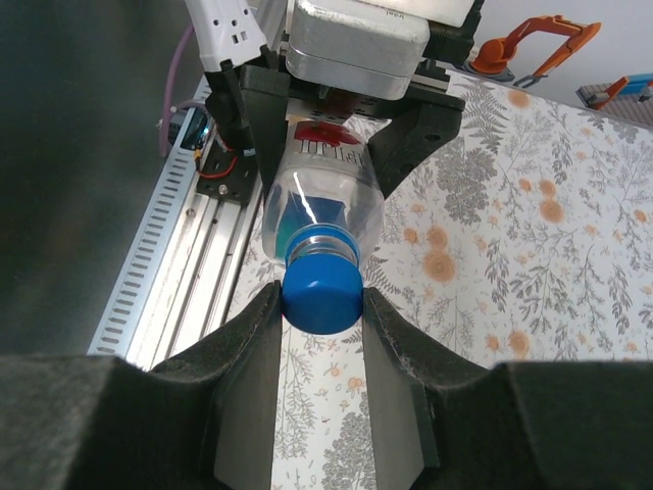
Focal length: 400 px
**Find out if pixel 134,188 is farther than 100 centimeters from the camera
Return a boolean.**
False

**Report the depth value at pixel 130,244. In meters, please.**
0.485 meters.

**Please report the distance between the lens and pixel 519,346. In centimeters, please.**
Estimated at 52.4 centimeters.

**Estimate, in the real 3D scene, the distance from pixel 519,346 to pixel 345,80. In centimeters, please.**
About 50.0 centimeters, straight-line.

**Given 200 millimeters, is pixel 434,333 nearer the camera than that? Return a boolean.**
False

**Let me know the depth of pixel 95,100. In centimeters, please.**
Its depth is about 54.2 centimeters.

